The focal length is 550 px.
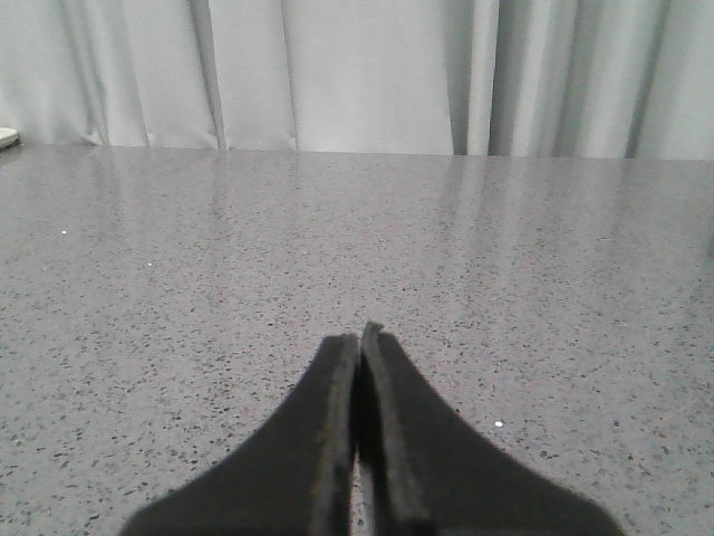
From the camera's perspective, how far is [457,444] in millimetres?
74

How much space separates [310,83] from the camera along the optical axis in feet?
2.168

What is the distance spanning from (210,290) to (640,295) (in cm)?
26.8

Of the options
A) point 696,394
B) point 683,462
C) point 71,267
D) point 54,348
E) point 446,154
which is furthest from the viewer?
point 446,154

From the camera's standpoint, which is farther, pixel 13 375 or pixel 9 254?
pixel 9 254

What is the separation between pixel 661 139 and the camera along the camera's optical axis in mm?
701

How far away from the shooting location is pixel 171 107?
660 mm

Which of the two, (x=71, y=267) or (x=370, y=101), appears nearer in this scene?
(x=71, y=267)

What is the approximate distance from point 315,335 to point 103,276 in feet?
0.507

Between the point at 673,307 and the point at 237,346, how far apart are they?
25.6 cm

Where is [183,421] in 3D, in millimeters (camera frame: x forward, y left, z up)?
(230, 73, -74)

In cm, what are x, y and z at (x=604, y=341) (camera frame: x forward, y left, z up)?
(29.5, -13.2, -5.2)

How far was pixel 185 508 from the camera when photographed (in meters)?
0.059

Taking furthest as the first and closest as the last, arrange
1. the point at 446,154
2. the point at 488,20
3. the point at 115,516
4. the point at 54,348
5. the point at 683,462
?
the point at 446,154 → the point at 488,20 → the point at 54,348 → the point at 683,462 → the point at 115,516

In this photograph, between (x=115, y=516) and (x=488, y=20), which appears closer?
(x=115, y=516)

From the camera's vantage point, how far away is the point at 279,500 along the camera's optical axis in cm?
6.0

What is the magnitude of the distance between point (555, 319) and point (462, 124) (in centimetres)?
42.0

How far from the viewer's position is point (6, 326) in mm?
295

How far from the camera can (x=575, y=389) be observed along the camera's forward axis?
25.6 cm

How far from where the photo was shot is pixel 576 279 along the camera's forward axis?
36.3cm

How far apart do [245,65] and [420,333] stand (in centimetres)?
45.2

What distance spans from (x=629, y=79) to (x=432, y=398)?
0.686m

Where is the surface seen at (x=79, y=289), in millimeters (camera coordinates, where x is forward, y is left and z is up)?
(336, 169, -28)
